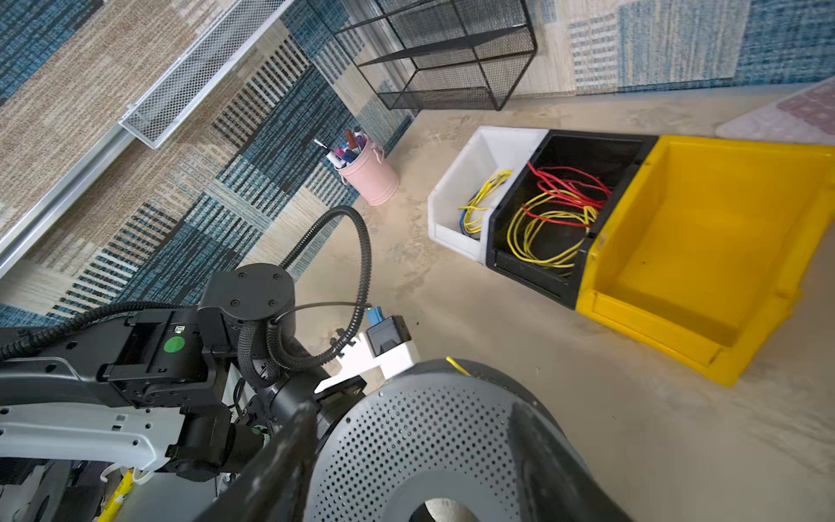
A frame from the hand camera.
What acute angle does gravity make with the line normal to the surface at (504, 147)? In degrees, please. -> About 81°.
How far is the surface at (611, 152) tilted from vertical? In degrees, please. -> About 23°.
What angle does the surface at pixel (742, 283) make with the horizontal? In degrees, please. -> About 1°.
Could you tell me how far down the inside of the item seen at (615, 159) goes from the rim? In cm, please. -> About 7cm.
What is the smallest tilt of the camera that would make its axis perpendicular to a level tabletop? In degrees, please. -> About 47°.
